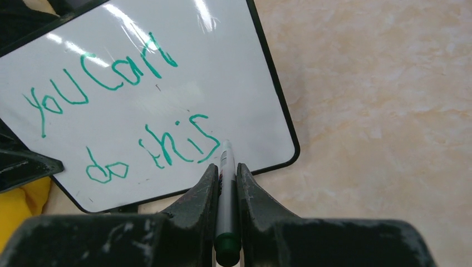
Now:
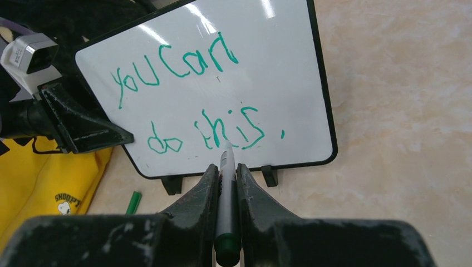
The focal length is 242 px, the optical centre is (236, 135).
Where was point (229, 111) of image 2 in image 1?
[176, 122]
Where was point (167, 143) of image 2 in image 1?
[111, 169]
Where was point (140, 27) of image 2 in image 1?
[51, 35]
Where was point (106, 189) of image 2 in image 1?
hidden
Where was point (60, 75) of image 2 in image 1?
out of view
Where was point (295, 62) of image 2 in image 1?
[240, 57]
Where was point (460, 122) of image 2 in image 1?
[411, 102]
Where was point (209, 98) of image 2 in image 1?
[151, 110]
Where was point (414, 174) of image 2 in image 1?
[380, 162]
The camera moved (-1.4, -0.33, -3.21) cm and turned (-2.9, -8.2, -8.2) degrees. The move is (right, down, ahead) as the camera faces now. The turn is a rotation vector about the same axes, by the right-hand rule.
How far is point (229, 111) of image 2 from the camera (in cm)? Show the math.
Match in image 1: (176, 122)
Lens distortion: small
Corrected for the turn = (176, 122) rotated by (2.9, 8.2, 8.2) degrees = (215, 104)
Parallax in x = 215 − 229 = -14 px
Pixels from centre = 215 − 236 = -21 px
Depth = (focal length × move right − pixels from centre × move ahead) ÷ parallax = (242 × (-1.4) − (-21) × (-3.21)) ÷ (-14) = (-338.8 − 67.41) ÷ (-14) = -406.21 ÷ (-14) = 29.0 cm
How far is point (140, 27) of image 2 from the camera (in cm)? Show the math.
Match in image 1: (51, 35)
Lens distortion: small
Corrected for the turn = (51, 35) rotated by (2.9, 8.2, 8.2) degrees = (112, 8)
Parallax in x = 112 − 140 = -28 px
Pixels from centre = 112 − 236 = -124 px
Depth = (focal length × move right − pixels from centre × move ahead) ÷ parallax = (242 × (-1.4) − (-124) × (-3.21)) ÷ (-28) = (-338.8 − 398.04) ÷ (-28) = -736.84 ÷ (-28) = 26.3 cm
